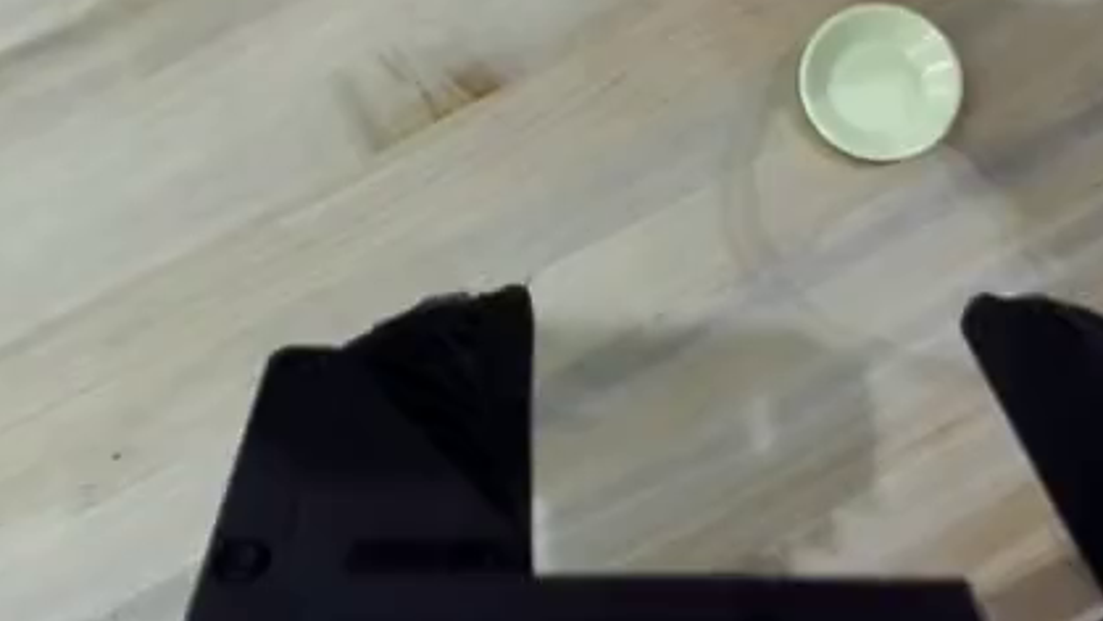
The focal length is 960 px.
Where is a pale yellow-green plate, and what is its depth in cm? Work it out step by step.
Pixel: (877, 67)
Edges: (801, 84), (962, 84)
Apparent span = 962 - 801 = 161 px
Actual span: about 7.8 cm
Distance from the camera = focal length * actual span / apparent span = 960 * 7.8 / 161 = 46.5 cm
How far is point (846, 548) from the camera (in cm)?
45.2
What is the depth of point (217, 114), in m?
0.483
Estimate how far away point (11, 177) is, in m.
0.480
